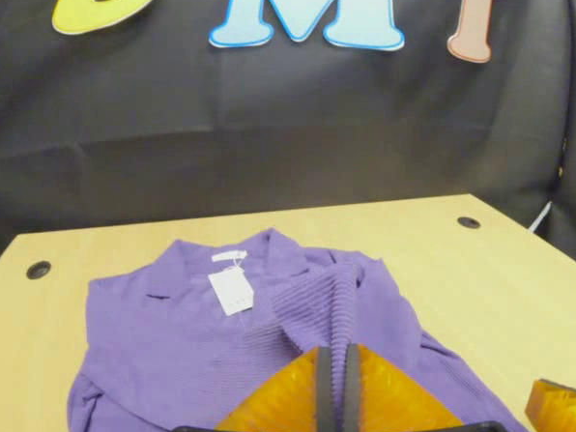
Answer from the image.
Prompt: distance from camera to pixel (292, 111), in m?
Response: 0.595 meters

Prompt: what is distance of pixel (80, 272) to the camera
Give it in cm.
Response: 45.0 centimeters

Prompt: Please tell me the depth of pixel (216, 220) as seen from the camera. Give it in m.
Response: 0.633 meters

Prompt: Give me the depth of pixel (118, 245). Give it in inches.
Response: 20.9 inches

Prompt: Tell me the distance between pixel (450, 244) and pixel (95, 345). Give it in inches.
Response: 24.7 inches

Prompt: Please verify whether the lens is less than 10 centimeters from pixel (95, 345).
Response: no

